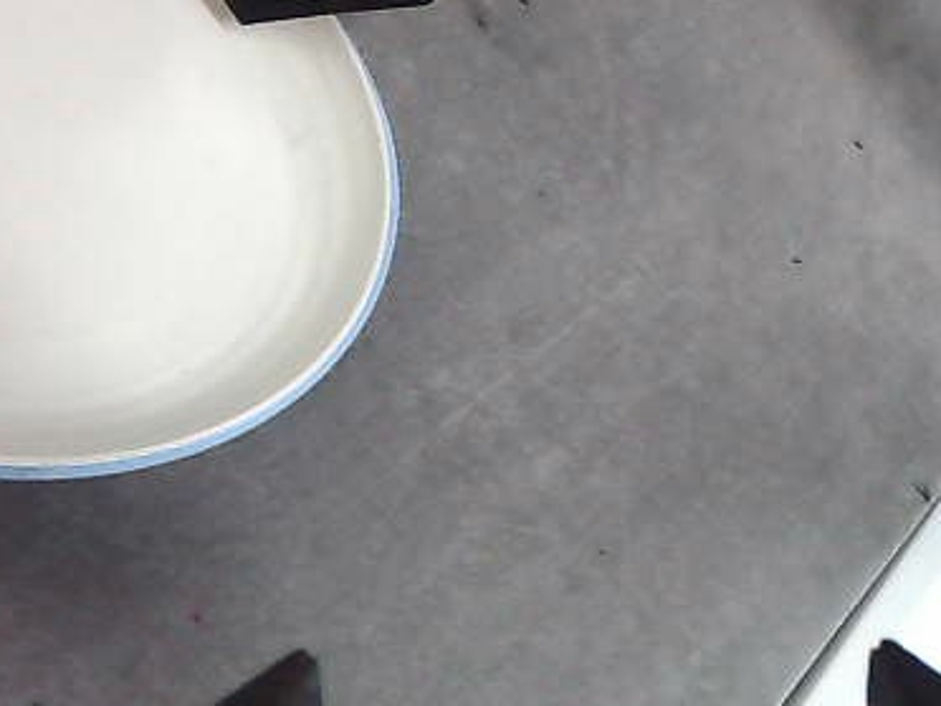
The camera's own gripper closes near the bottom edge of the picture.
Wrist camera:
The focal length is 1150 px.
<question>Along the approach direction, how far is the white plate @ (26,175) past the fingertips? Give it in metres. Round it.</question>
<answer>0.20 metres from the fingertips.</answer>
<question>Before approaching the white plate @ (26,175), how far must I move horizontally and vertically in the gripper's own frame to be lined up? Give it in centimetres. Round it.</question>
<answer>It's 15 centimetres to the left and 2 centimetres up in the gripper's frame.</answer>
